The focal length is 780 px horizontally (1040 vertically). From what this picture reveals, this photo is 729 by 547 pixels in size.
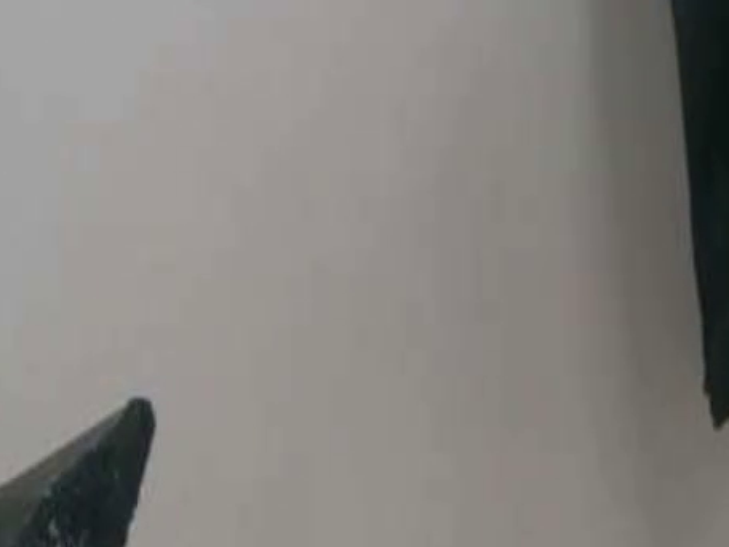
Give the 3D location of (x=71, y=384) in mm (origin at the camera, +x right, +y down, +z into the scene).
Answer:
(-180, 52, 489)

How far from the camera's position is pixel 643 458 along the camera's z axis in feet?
1.56

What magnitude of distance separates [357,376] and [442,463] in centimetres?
6.7

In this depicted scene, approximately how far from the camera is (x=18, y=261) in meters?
0.48

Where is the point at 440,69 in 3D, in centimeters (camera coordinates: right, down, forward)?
(4.3, -8.4, 44.3)

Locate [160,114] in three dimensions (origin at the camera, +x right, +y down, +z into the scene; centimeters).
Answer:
(-11.6, -6.7, 46.0)

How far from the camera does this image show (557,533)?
485 mm

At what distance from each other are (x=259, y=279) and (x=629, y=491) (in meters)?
0.25

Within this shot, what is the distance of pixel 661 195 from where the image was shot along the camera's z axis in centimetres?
44.8

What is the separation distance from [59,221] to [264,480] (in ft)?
0.55

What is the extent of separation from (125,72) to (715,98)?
31.9 cm

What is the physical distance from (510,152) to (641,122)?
0.07 m

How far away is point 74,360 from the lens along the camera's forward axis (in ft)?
1.60

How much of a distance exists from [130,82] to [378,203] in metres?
0.15

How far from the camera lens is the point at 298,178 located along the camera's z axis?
0.46 m

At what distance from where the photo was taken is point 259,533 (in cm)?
49.6

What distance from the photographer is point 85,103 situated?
463mm

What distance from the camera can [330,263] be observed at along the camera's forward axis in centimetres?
46.5
